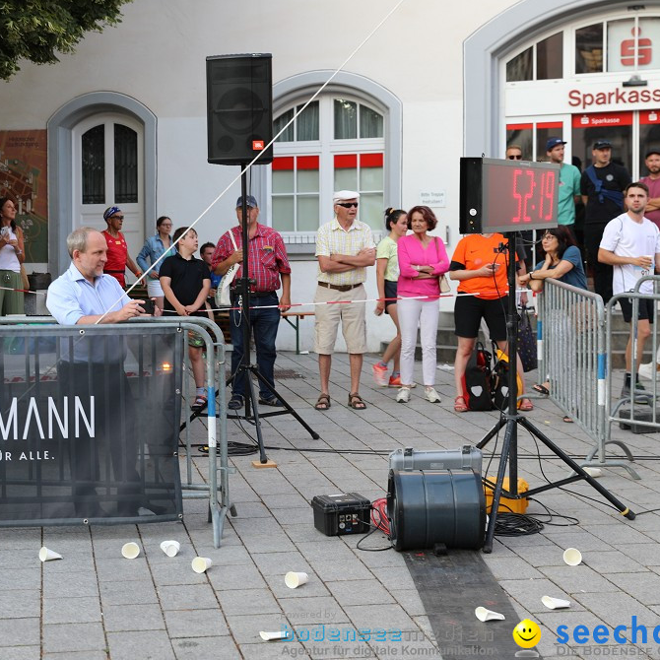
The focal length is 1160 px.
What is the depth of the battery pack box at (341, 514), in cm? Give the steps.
Opposite edges: (311, 506), (371, 506)
Physical span ≈ 33.6 cm
Apparent span = 371 − 311 = 60 px
Distance = focal length × physical span / apparent span = 1160 × 33.6 / 60 = 649.6 cm
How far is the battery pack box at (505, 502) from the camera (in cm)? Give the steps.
Opposite edges: (484, 489), (528, 489)
Physical span ≈ 25.9 cm
Apparent span = 528 − 484 = 44 px
Distance = focal length × physical span / apparent span = 1160 × 25.9 / 44 = 682.8 cm
